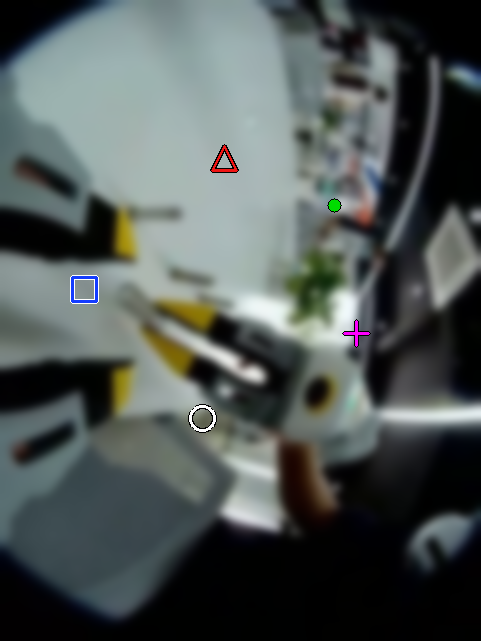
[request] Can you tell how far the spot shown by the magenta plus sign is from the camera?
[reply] 4.62m.
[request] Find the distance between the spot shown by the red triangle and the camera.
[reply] 0.28m.
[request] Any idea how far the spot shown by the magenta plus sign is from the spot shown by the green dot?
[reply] 3.08m.
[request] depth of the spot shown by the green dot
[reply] 3.82m.
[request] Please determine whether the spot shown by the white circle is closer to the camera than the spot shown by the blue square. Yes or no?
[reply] No.
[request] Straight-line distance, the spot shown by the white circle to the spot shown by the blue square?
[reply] 3.17m.
